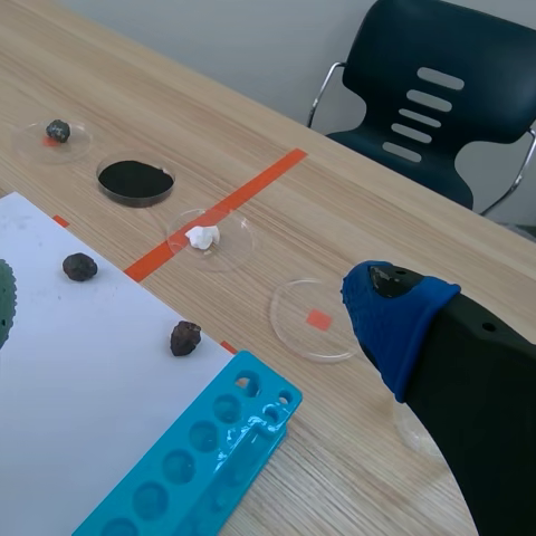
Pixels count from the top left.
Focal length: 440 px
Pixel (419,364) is 245 millimetres above the tabletop.
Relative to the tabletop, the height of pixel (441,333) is 256 millimetres.
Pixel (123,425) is 0 millimetres above the tabletop.
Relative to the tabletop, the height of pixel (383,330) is 243 millimetres.
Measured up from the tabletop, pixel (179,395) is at 0 millimetres.
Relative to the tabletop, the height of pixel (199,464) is 73 millimetres.
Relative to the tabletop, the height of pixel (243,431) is 73 millimetres.
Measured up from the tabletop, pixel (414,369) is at 242 millimetres.
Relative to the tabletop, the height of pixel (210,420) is 73 millimetres.
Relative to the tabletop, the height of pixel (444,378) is 250 millimetres.
